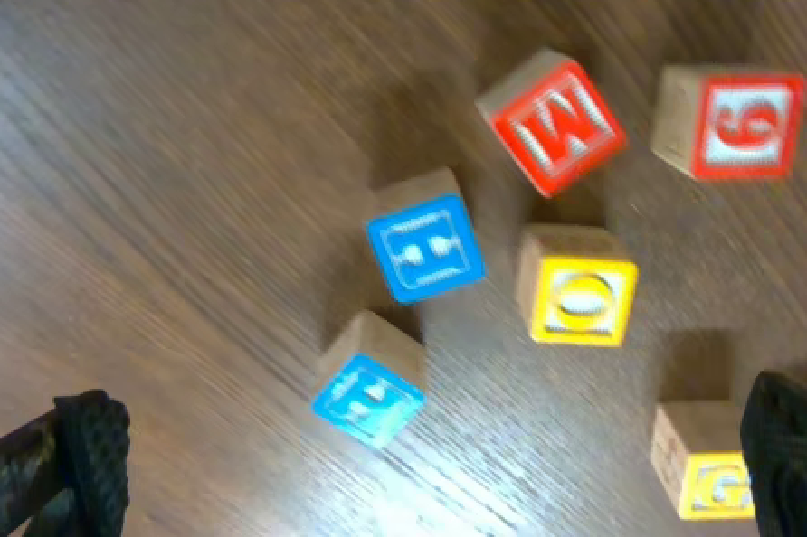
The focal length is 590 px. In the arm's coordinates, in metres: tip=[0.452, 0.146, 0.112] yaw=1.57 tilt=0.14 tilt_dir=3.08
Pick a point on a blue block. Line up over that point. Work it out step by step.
Blue block: pixel (422, 237)
Where the gripper would land: (412, 231)
Offset right in the image ≈ 0.003 m
Offset up in the image ≈ -0.001 m
Image right, in the arm's axes = (cos(yaw), sin(yaw)) = (cos(1.57), sin(1.57)) = (0.001, 1.000)
Image up, in the arm's axes = (-sin(yaw), cos(yaw)) = (-1.000, 0.001)
Move = offset right * image right + offset up * image up = 0.003 * (0.001, 1.000) + (-0.001) * (-1.000, 0.001) = (0.001, 0.003) m
Target = tip + move = (0.452, 0.146) + (0.001, 0.003) = (0.453, 0.149) m
Distance to move = sqrt(0.001^2 + 0.003^2) = 0.003 m
Lined up to begin with (within 0.02 m)? 0.003 < 0.02, so yes
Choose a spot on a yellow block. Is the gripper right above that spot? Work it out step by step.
Yellow block: pixel (583, 302)
Where the gripper would land: (412, 231)
Offset right in the image ≈ 0.055 m
Offset up in the image ≈ -0.024 m
Image right, in the arm's axes = (cos(yaw), sin(yaw)) = (cos(1.57), sin(1.57)) = (0.001, 1.000)
Image up, in the arm's axes = (-sin(yaw), cos(yaw)) = (-1.000, 0.001)
Move = offset right * image right + offset up * image up = 0.055 * (0.001, 1.000) + (-0.024) * (-1.000, 0.001) = (0.024, 0.055) m
Target = tip + move = (0.452, 0.146) + (0.024, 0.055) = (0.476, 0.201) m
Distance to move = sqrt(0.024^2 + 0.055^2) = 0.060 m
Lined up (within 0.02 m)? 0.060 >= 0.02, so no
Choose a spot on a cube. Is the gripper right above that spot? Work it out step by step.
Cube: pixel (728, 122)
Where the gripper would land: (412, 231)
Offset right in the image ≈ 0.091 m
Offset up in the image ≈ 0.035 m
Image right, in the arm's axes = (cos(yaw), sin(yaw)) = (cos(1.57), sin(1.57)) = (0.001, 1.000)
Image up, in the arm's axes = (-sin(yaw), cos(yaw)) = (-1.000, 0.001)
Move = offset right * image right + offset up * image up = 0.091 * (0.001, 1.000) + 0.035 * (-1.000, 0.001) = (-0.035, 0.091) m
Target = tip + move = (0.452, 0.146) + (-0.035, 0.091) = (0.417, 0.237) m
Distance to move = sqrt((-0.035)^2 + 0.091^2) = 0.097 m
Lined up (within 0.02 m)? 0.097 >= 0.02, so no
